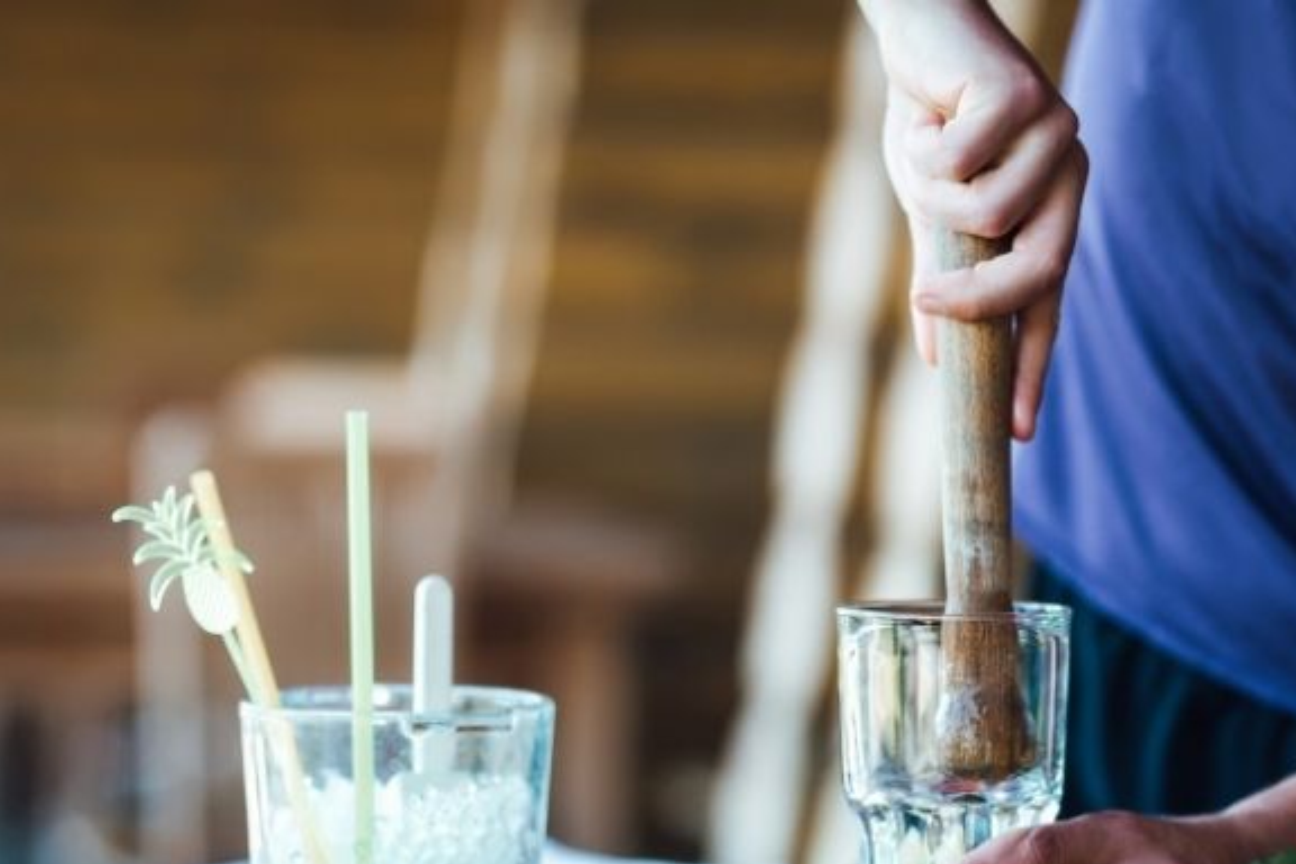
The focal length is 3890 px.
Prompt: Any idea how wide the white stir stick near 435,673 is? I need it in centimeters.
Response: 1.3 cm or so.

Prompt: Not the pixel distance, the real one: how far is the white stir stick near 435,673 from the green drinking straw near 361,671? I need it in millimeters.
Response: Looks like 29 mm.

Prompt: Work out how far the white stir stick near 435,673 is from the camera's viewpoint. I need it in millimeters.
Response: Close to 1297 mm.

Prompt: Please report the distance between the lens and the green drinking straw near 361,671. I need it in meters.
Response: Roughly 1.278 m from the viewpoint.

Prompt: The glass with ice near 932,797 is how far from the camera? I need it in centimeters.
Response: That's 126.4 cm.

